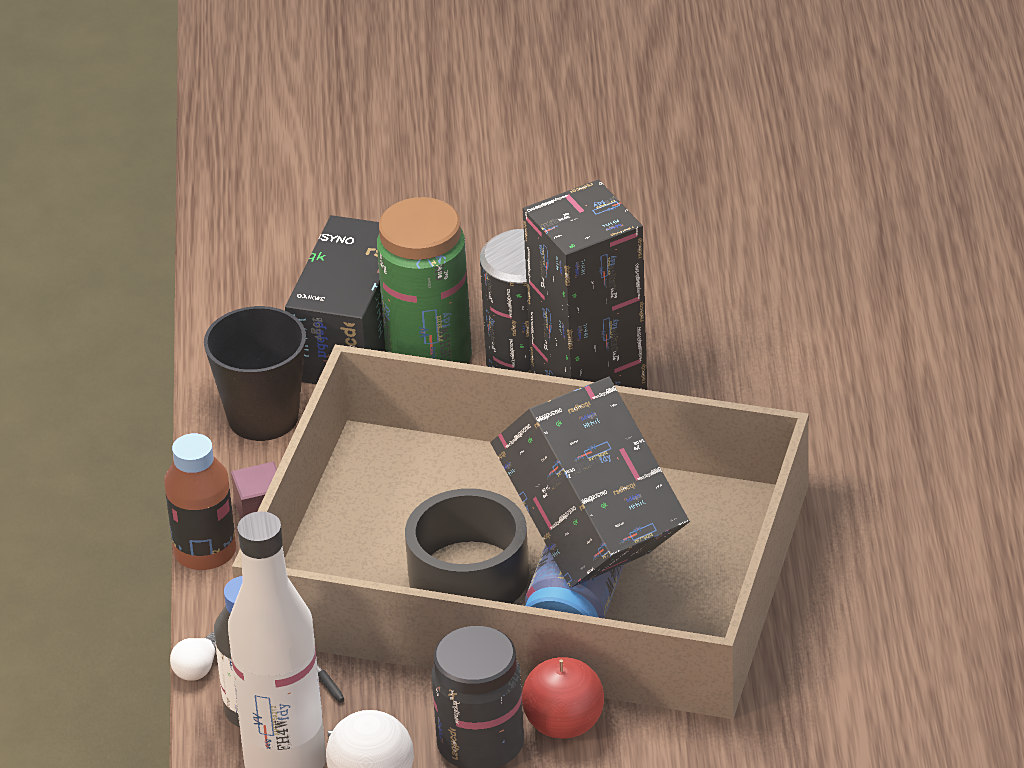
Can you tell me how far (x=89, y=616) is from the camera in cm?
426.4

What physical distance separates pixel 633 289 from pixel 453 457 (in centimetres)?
20.1

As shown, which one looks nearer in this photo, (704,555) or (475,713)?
(475,713)

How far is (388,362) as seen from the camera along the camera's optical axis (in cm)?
324.5

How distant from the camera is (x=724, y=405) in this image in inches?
125.31

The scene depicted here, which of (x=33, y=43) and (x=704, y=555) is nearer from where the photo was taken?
(x=704, y=555)

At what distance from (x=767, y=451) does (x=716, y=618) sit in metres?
0.159

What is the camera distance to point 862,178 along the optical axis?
11.516 feet

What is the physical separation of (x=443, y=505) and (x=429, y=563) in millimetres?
71

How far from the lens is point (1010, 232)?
11.308 ft

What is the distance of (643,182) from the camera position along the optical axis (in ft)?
11.544

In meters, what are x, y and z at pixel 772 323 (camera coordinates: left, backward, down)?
(-0.212, -3.371, -0.049)

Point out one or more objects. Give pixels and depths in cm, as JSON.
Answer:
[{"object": "box", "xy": [586, 287], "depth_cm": 317.1}, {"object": "jar", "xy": [477, 698], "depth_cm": 295.1}]

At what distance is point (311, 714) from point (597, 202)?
48.3 centimetres

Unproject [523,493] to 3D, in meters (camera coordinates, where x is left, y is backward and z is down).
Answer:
(-0.009, -3.061, 0.081)

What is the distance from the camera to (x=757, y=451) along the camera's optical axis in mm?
3201

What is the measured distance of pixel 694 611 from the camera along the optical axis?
311.6 cm

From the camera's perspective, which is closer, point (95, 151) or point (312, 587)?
point (312, 587)
